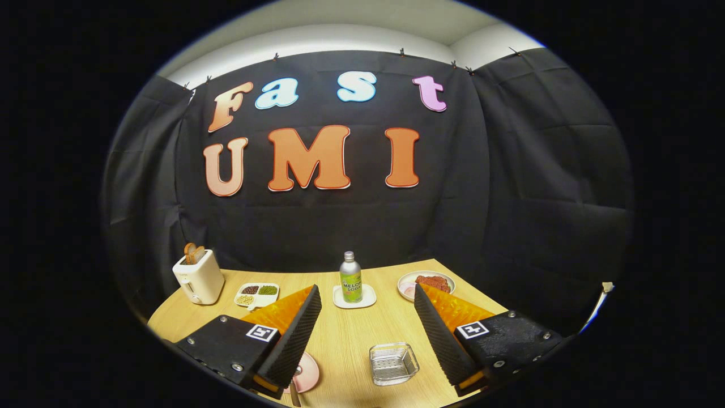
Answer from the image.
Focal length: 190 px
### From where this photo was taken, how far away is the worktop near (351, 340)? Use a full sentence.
The worktop near (351, 340) appears at a camera distance of 0.347 m.

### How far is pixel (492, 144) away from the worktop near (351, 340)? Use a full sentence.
In the real scene, pixel (492, 144) and the worktop near (351, 340) are separated by 1.084 m, point to point.

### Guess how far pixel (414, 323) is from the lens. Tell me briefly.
From the lens, pixel (414, 323) is about 0.397 m away.

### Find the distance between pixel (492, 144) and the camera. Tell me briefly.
Pixel (492, 144) sits 0.730 m from the camera.

